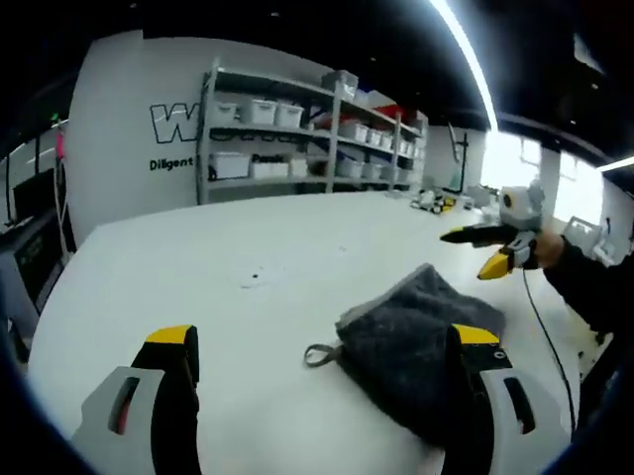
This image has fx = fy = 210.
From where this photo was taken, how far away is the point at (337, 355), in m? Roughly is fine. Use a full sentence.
The depth of the point at (337, 355) is 0.21 meters.

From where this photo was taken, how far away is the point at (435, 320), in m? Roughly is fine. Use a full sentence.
The depth of the point at (435, 320) is 0.18 meters.

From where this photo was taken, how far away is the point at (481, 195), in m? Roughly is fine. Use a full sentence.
The depth of the point at (481, 195) is 2.29 meters.

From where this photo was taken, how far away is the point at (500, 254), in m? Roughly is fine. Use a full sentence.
The depth of the point at (500, 254) is 0.20 meters.

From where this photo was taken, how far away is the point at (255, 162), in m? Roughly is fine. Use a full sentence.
The depth of the point at (255, 162) is 2.27 meters.

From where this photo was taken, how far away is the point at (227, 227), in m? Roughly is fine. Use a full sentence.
The depth of the point at (227, 227) is 0.55 meters.

